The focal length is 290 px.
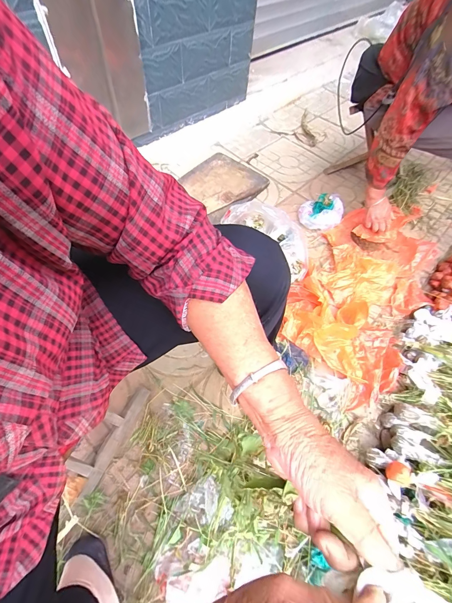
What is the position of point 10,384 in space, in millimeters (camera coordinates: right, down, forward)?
(-130, 50, 173)

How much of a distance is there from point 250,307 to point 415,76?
0.842m

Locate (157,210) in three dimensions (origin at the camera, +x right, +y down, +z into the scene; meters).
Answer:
(-0.058, -0.076, 0.242)

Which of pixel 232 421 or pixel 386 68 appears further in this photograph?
pixel 386 68

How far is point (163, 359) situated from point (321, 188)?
91.2cm

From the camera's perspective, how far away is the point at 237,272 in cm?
28.8

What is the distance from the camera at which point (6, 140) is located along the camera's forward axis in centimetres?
13.3

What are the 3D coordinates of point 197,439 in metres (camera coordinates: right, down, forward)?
(-0.067, 0.323, 0.673)

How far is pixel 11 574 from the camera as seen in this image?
251 mm

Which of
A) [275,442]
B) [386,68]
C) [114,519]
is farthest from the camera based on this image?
[386,68]

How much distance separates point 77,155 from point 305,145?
1.377m

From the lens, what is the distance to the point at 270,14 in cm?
168.8

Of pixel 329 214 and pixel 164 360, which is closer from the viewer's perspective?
pixel 164 360

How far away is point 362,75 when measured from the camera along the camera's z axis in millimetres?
907

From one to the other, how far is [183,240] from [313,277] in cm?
63.3

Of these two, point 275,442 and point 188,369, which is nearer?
point 275,442

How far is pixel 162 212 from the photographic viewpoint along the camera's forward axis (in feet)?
0.814

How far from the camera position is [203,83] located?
121.2 cm

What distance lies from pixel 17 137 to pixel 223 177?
1084 millimetres

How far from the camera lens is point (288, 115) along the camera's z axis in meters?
1.426

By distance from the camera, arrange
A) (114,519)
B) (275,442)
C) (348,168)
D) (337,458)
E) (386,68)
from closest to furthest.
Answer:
(337,458), (275,442), (114,519), (386,68), (348,168)

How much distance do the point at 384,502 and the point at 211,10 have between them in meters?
1.551

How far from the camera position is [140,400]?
0.691 meters
